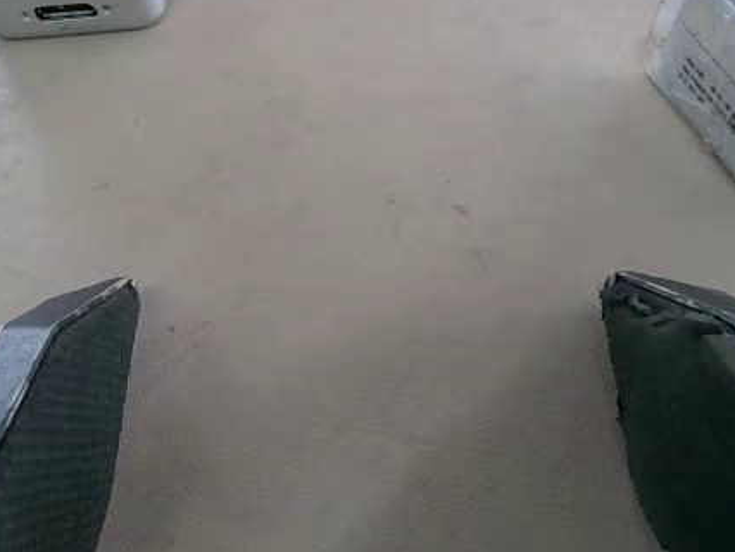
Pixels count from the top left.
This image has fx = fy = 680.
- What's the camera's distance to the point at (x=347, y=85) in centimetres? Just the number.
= 13.8
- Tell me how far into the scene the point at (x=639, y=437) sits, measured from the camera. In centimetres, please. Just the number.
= 8.5
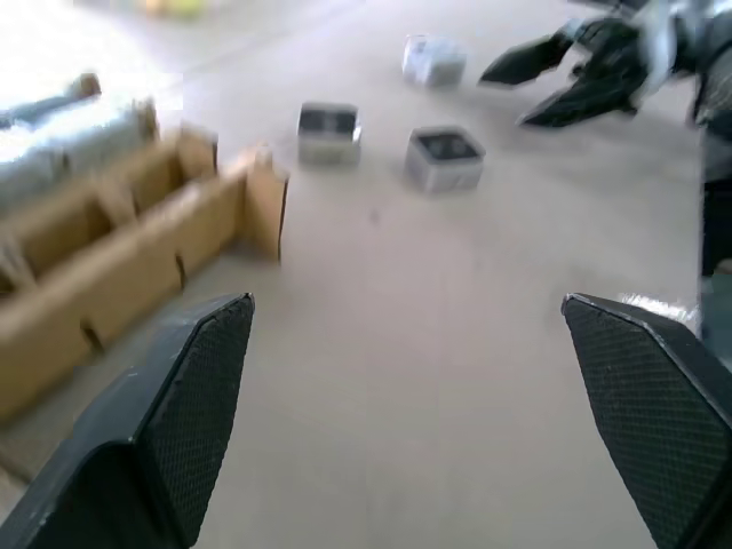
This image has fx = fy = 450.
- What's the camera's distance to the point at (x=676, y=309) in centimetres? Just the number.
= 23.1
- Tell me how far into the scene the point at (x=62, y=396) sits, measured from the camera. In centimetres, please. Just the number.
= 16.7
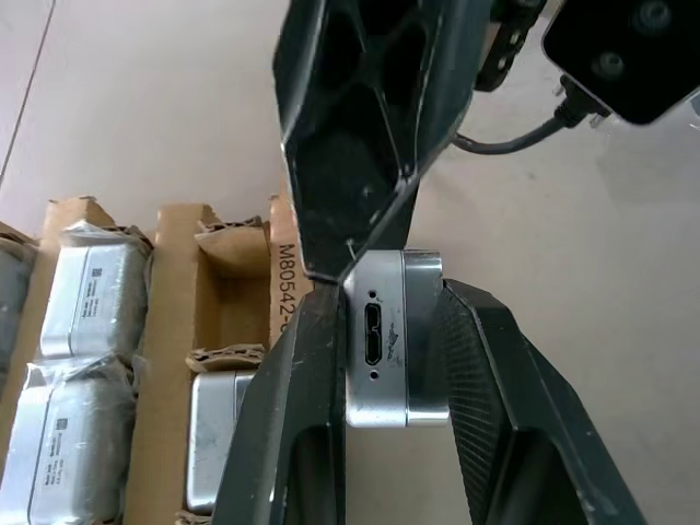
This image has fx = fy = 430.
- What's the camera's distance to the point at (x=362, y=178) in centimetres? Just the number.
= 5.6
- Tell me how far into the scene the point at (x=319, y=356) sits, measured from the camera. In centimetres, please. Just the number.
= 6.7
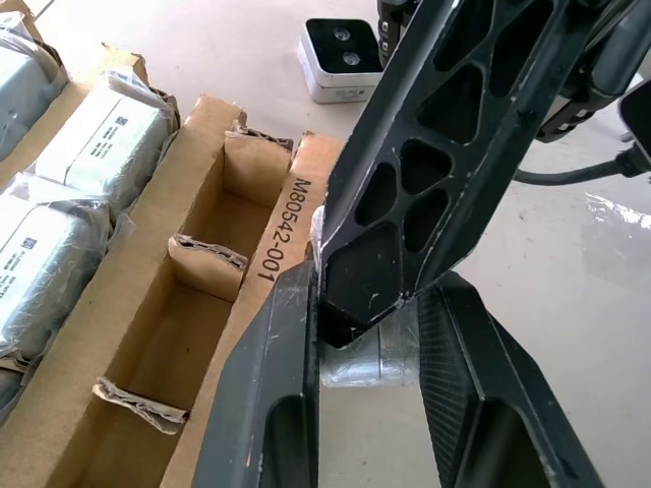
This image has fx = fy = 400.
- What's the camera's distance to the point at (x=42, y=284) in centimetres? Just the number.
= 10.6
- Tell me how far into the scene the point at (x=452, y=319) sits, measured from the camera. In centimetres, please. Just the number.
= 6.9
